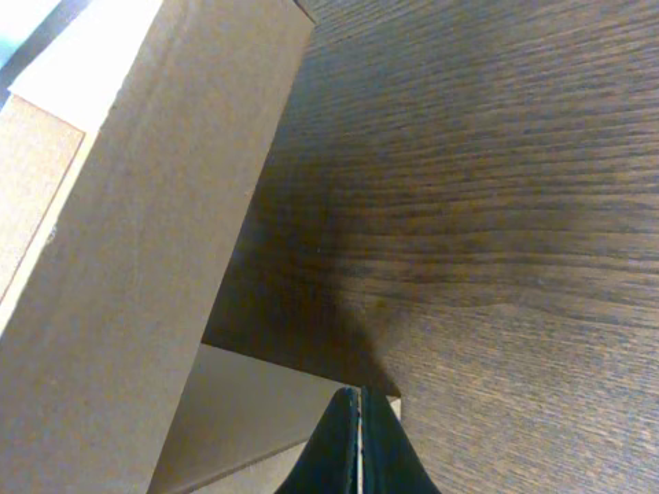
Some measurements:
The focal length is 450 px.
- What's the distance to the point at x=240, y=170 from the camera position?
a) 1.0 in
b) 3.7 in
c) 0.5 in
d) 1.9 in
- b)
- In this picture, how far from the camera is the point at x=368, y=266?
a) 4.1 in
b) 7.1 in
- b)
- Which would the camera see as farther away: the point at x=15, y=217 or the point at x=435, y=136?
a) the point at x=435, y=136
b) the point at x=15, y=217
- b)
